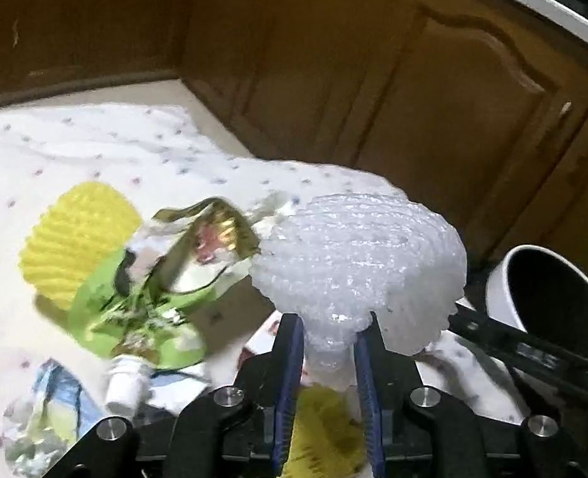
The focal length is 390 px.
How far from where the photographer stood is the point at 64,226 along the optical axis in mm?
199

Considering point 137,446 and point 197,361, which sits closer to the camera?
point 137,446

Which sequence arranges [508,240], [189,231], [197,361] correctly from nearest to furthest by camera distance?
[197,361]
[189,231]
[508,240]

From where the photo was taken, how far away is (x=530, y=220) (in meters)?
0.63

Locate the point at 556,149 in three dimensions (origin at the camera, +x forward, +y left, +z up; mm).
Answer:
(550, -450, 154)

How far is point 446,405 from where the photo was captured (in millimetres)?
70

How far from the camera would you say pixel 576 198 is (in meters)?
0.55

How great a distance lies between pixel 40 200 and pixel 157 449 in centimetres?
29.3

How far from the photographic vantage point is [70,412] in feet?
0.50

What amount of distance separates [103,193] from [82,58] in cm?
132.0

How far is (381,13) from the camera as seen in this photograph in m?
0.73

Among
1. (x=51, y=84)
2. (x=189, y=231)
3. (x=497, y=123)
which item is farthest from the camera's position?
(x=51, y=84)

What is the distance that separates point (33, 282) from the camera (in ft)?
0.66

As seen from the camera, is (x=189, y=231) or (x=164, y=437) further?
(x=189, y=231)

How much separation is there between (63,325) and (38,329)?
1.9 cm

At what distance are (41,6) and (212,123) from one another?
2.558 ft

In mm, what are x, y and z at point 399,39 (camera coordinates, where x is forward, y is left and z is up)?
(720, -215, 419)

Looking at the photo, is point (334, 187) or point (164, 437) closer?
point (164, 437)

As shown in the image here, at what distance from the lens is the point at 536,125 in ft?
1.86

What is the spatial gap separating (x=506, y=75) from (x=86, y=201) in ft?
2.22

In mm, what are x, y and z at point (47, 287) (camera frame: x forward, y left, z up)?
(201, 150, -30)

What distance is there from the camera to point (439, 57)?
2.190 feet

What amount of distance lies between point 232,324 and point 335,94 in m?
0.78
